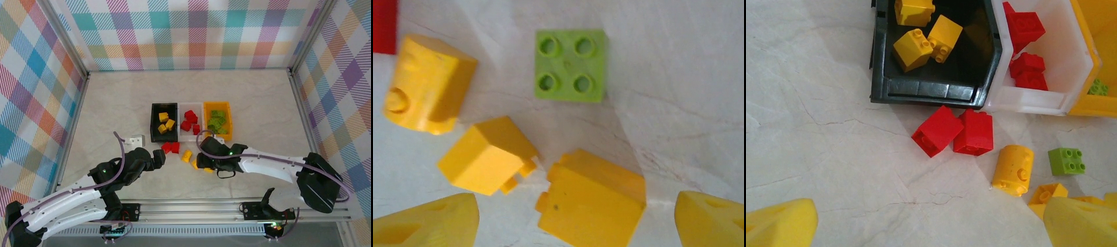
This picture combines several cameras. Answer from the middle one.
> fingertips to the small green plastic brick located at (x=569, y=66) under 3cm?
Nope.
